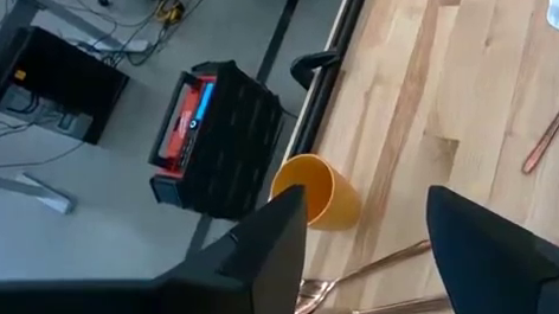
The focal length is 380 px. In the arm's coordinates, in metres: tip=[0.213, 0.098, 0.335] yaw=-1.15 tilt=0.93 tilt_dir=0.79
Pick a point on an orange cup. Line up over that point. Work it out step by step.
Orange cup: at (333, 200)
Spot straight below the gripper: (490, 300)
Offset right in the image ≈ -0.127 m
Offset up in the image ≈ 0.092 m
Image right, in the arm's axes = (cos(yaw), sin(yaw)) = (cos(-1.15), sin(-1.15)) = (0.408, -0.913)
Image up, in the arm's axes = (-sin(yaw), cos(yaw)) = (0.913, 0.408)
Move = offset right × image right + offset up × image up = -0.127 × (0.408, -0.913) + 0.092 × (0.913, 0.408) = (0.032, 0.153) m
New position = tip + move = (0.213, 0.098) + (0.032, 0.153) = (0.245, 0.251) m
Distance to move = √(0.032² + 0.153²) = 0.156 m
Lined up before the move (within 0.02 m)? 0.156 ≥ 0.02, so no
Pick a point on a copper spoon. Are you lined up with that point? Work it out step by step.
Copper spoon: at (314, 290)
Spot straight below the gripper: (490, 300)
Offset right in the image ≈ -0.201 m
Offset up in the image ≈ 0.019 m
Image right, in the arm's axes = (cos(yaw), sin(yaw)) = (cos(-1.15), sin(-1.15)) = (0.408, -0.913)
Image up, in the arm's axes = (-sin(yaw), cos(yaw)) = (0.913, 0.408)
Move = offset right × image right + offset up × image up = -0.201 × (0.408, -0.913) + 0.019 × (0.913, 0.408) = (-0.065, 0.191) m
New position = tip + move = (0.213, 0.098) + (-0.065, 0.191) = (0.148, 0.289) m
Distance to move = √((-0.065)² + 0.191²) = 0.202 m
Lined up (within 0.02 m)? 0.202 ≥ 0.02, so no
